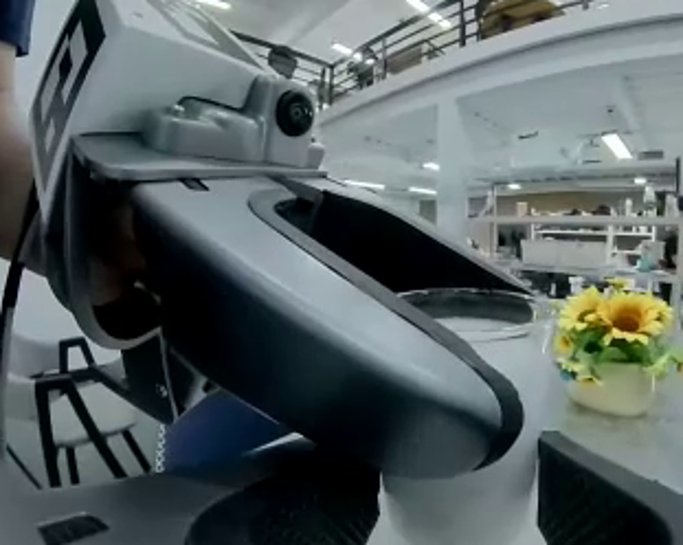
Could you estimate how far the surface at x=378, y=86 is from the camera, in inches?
~144.7in
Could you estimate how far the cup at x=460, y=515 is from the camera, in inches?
~2.3in
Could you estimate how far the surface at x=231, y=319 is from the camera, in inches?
~3.1in
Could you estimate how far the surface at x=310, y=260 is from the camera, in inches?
~3.5in
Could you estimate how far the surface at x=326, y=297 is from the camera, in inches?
~3.0in
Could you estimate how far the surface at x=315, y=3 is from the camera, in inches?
~196.3in
